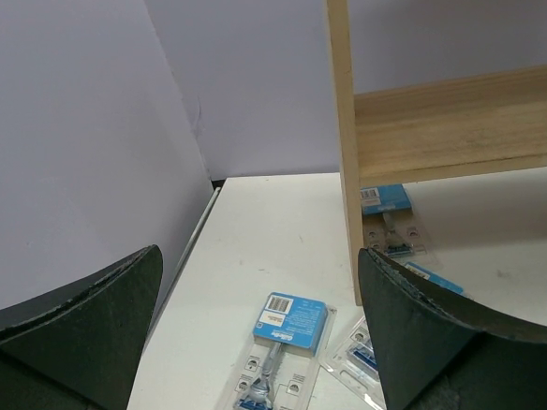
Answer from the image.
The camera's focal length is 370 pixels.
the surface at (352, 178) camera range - 367 mm
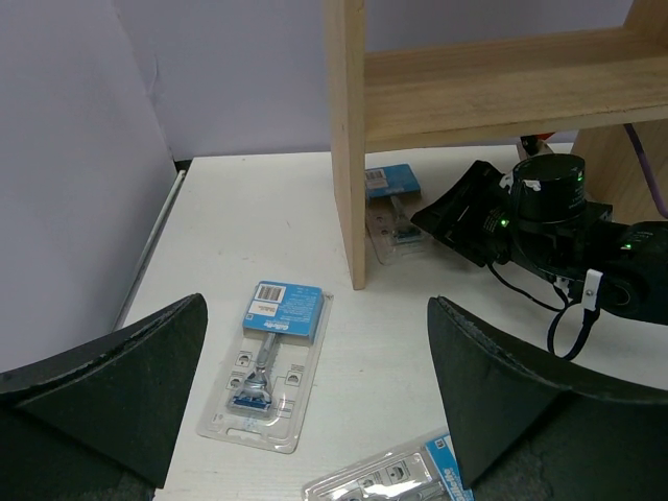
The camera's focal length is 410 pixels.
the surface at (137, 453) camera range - 97 mm
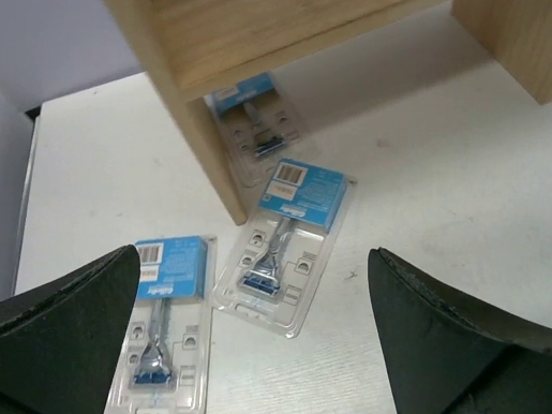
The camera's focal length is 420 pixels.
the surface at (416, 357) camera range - 103 mm
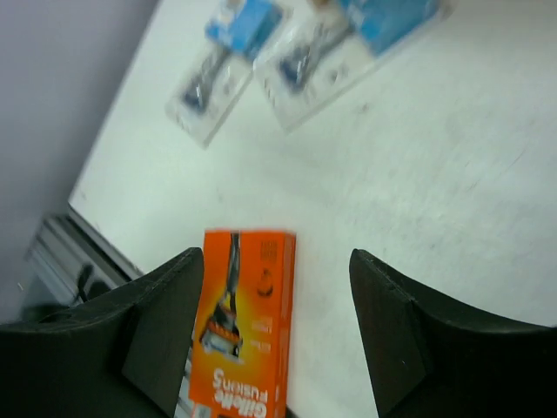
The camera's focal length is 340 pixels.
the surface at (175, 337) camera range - 110 mm
